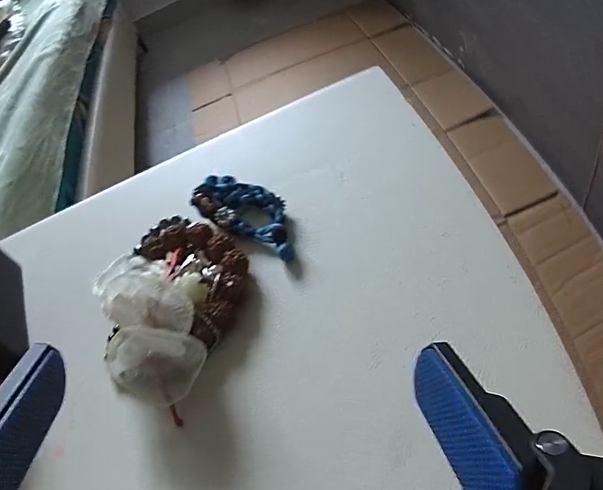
If I drew a straight line from point (198,489) to point (348,228), how long would it be, in meters?
About 0.175 meters apart.
Work out how far point (470,215) is from point (187,119). Report lengths in meters.
Estimated: 1.074 meters.
Point (187,119) and point (7,64): which one is nearer to the camera?
Pretty sure it's point (7,64).
distance point (7,64) and point (397,453)
Report lengths in meters.
Close to 0.986 meters.
Tell me the distance from the viewpoint to point (198,489). Report lengths in meters.
Approximately 0.211 meters.
